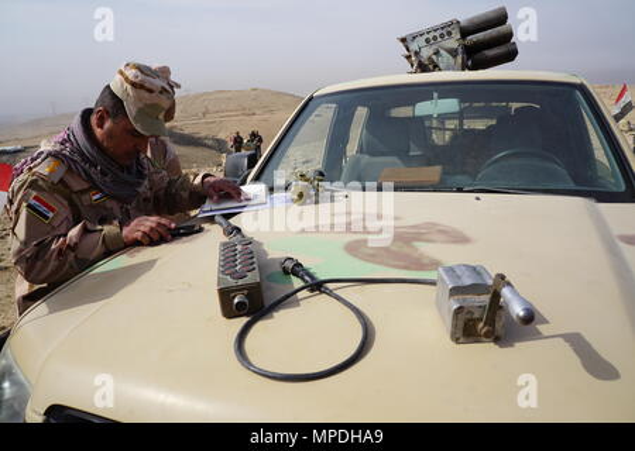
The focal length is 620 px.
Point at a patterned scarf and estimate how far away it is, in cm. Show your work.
Pixel: (89, 161)
Edge pixels: (41, 148), (143, 182)
Apparent size = √((143 - 41)² + (182 - 148)²) = 108 px
Actual size ≈ 37.8 cm
Depth = focal length × actual size / apparent size = 620 × 37.8 / 108 = 217.0 cm
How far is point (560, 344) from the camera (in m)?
1.291
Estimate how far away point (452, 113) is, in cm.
230.1
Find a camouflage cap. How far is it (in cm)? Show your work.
Pixel: (144, 96)
Edge pixels: (127, 62), (164, 136)
Apparent size = √((164 - 127)² + (136 - 62)²) = 83 px
Actual size ≈ 27.9 cm
Depth = focal length × actual size / apparent size = 620 × 27.9 / 83 = 208.4 cm
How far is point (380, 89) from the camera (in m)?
2.402
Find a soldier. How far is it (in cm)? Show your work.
Pixel: (98, 188)
Edge pixels: (16, 298), (171, 92)
Apparent size = √((171 - 16)² + (298 - 92)²) = 258 px
Actual size ≈ 87.9 cm
Depth = focal length × actual size / apparent size = 620 × 87.9 / 258 = 211.2 cm
